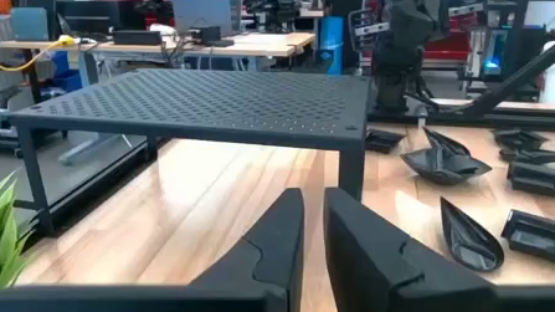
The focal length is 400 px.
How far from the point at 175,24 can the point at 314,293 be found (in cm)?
242.5

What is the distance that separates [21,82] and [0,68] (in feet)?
0.957

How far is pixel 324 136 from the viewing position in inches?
11.95

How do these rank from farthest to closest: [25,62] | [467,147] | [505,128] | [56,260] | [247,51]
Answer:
[25,62] → [247,51] → [505,128] → [467,147] → [56,260]

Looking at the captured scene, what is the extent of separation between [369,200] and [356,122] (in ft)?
0.598

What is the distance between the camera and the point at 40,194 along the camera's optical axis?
41.0 centimetres

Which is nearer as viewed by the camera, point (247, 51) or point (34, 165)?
point (34, 165)

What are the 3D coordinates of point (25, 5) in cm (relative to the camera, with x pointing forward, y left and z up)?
(244.7, 157.0, 93.6)

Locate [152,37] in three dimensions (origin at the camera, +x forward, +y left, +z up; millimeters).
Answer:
(2222, 702, 661)

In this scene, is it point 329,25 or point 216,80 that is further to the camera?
point 329,25

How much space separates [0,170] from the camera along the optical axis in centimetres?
252.9

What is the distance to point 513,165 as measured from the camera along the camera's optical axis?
52.4cm

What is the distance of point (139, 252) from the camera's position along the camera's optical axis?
1.316ft

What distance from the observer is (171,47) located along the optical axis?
211.8 cm

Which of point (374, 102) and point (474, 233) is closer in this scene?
point (474, 233)

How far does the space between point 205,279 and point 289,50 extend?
2066 mm

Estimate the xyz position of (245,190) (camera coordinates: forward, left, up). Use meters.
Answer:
(0.515, 0.041, -0.044)

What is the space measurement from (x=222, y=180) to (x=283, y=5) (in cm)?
249.8

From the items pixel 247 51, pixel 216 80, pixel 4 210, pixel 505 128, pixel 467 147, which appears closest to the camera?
pixel 4 210

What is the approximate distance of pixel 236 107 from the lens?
0.375 m

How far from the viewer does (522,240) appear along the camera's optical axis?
0.390 meters

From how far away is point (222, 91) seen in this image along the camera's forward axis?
1.412 feet

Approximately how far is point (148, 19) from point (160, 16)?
8.8 centimetres
